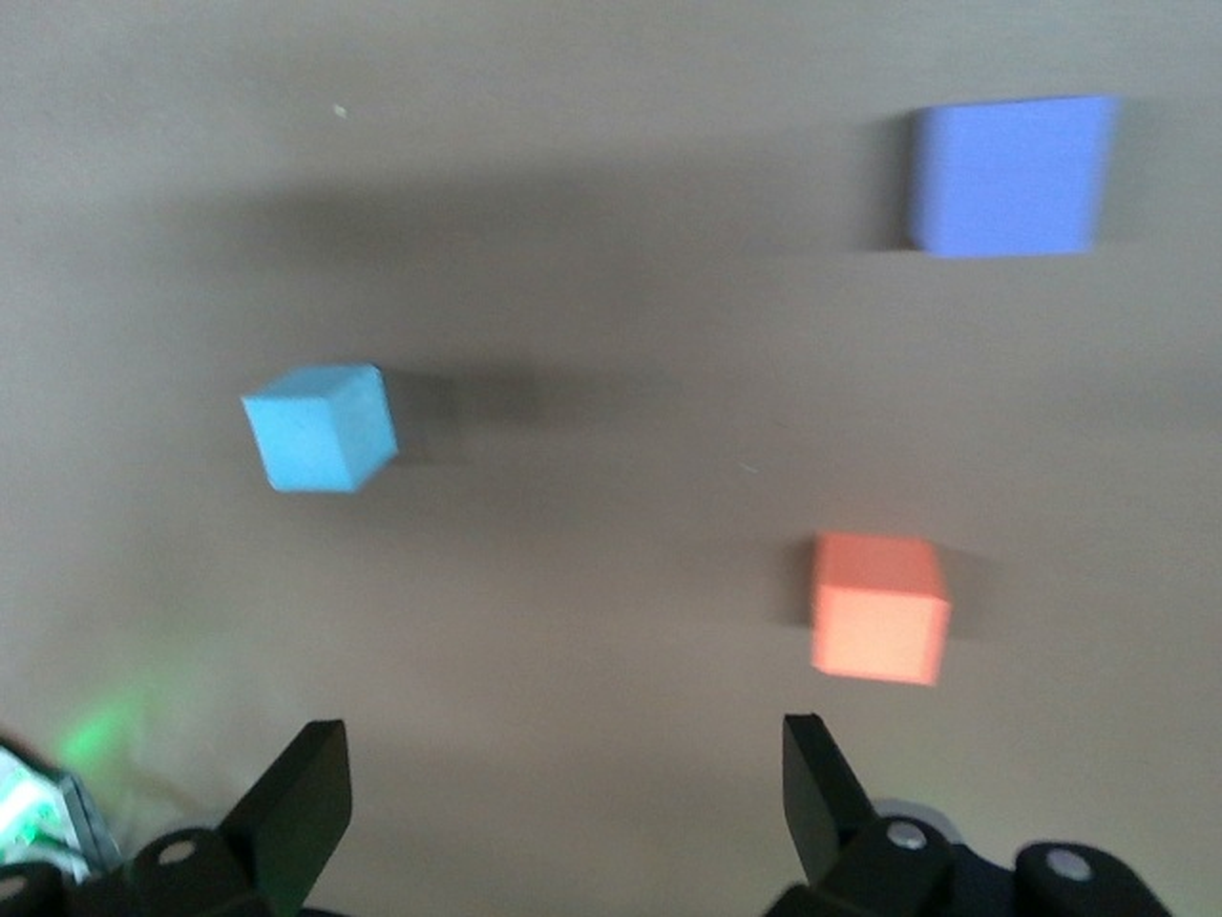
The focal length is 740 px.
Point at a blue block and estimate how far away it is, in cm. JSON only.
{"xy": [319, 430], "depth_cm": 43.4}
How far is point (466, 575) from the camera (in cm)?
53.8
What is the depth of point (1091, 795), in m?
0.50
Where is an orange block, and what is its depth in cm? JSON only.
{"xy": [879, 604], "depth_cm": 40.6}
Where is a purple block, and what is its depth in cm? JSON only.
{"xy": [1011, 176], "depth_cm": 29.6}
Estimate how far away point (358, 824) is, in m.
0.71
